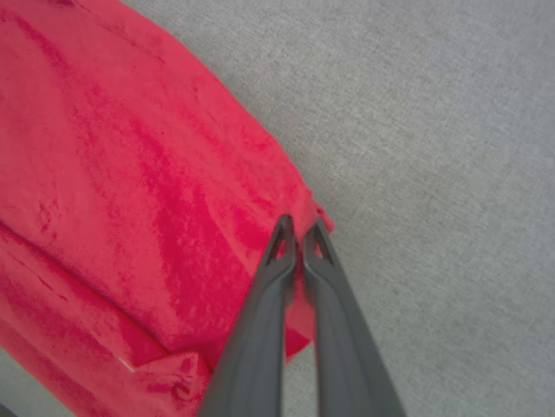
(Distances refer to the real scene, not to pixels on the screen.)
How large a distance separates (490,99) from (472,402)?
0.611ft

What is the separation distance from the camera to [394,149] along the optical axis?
0.551ft

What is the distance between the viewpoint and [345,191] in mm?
167

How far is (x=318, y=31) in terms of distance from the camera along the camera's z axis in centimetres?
17.9

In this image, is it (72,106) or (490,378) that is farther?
(72,106)

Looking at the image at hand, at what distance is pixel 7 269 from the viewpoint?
0.178 metres

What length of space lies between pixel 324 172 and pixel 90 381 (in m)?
0.186

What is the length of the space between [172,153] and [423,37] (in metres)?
0.177

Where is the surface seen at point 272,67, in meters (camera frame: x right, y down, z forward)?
(-0.003, -0.089, 0.177)

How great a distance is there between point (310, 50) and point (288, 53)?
1.4 centimetres

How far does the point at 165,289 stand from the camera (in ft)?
0.557

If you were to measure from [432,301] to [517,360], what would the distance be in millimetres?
64

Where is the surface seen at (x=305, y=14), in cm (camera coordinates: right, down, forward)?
(1.8, -12.6, 18.1)

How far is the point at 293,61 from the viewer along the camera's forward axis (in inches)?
6.95

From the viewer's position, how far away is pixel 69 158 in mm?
183

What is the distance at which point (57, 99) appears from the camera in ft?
0.610

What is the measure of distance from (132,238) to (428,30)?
0.755 ft

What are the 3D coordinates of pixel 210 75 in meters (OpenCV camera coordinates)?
(-0.040, -0.079, 0.169)

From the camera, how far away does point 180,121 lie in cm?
17.5

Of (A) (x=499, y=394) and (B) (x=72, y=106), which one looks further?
(B) (x=72, y=106)
